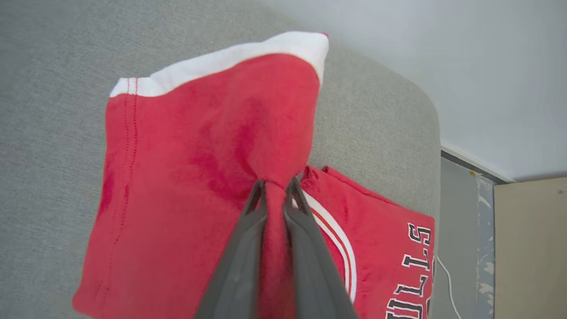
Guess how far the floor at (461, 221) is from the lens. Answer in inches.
Roughly 30.6in
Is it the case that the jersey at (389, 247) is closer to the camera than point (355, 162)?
Yes
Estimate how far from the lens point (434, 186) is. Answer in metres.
Roughly 0.324m
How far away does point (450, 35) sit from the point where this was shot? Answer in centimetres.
Roughly 38.6cm
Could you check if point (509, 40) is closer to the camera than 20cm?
No
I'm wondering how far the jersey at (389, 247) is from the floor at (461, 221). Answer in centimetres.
Roughly 76.9cm
